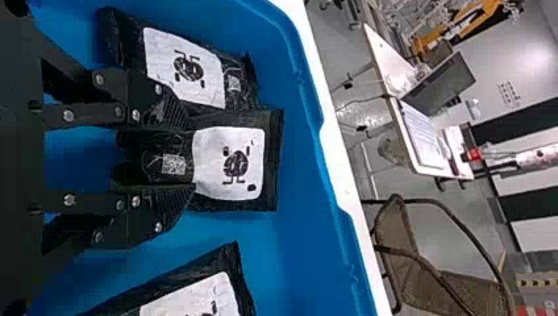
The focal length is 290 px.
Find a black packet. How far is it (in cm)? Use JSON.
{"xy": [209, 77], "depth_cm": 23.5}
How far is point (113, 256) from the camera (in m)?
0.18
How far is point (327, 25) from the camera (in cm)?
271.9
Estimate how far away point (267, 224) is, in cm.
27.2
